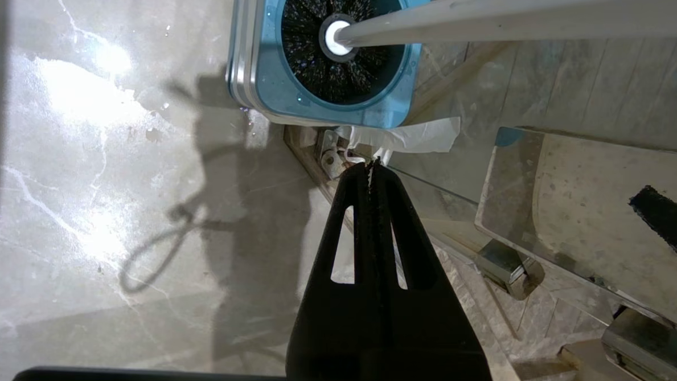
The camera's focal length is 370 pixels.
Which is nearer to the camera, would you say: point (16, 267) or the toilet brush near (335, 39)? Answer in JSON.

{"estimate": "toilet brush near (335, 39)"}

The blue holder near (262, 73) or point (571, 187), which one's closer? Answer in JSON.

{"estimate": "point (571, 187)"}

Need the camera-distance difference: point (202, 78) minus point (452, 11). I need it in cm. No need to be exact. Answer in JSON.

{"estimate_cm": 23}

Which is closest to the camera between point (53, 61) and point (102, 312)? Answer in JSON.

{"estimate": "point (53, 61)"}

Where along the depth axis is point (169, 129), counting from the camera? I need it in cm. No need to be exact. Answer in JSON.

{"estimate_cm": 35}

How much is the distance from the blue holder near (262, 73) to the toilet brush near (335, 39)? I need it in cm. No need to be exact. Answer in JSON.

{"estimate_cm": 5}

